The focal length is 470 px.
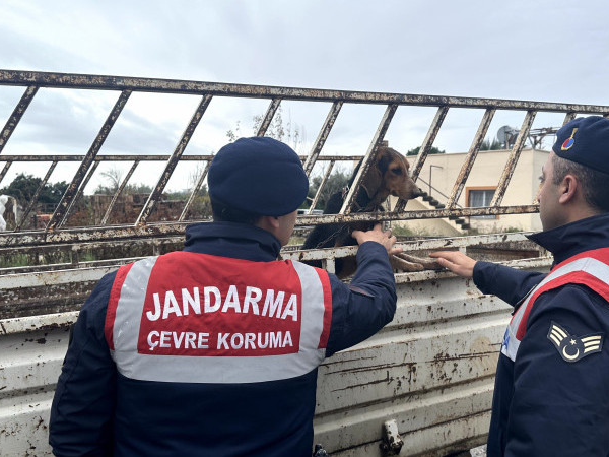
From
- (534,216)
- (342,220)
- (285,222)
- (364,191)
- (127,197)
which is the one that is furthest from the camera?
(534,216)

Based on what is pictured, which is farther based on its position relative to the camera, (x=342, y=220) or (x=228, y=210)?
(x=342, y=220)

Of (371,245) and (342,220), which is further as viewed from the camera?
(342,220)

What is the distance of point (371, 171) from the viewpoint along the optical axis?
349cm

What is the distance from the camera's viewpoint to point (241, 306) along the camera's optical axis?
4.18 feet

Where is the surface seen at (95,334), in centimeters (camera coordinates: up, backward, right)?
(-28, -125, -54)

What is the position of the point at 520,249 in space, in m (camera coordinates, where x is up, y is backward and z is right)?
(-0.17, -3.88, 1.80)

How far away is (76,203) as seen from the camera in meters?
6.53

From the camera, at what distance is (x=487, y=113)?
2512mm

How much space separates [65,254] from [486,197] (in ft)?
40.7

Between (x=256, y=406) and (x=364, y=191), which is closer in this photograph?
(x=256, y=406)

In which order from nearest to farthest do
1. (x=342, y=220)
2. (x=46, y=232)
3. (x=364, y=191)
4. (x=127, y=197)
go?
(x=46, y=232), (x=342, y=220), (x=364, y=191), (x=127, y=197)

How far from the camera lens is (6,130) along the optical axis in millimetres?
1817

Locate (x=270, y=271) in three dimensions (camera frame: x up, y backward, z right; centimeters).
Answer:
(-12, -134, -10)

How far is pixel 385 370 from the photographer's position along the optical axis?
2.10 metres

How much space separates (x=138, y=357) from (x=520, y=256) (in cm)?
334

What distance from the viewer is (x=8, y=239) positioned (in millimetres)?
1770

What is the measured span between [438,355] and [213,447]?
1.33 m

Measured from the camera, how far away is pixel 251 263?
1.33m

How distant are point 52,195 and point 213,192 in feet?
46.4

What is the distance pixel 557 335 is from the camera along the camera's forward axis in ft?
3.55

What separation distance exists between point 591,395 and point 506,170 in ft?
6.21

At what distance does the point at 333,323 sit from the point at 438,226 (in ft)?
43.0
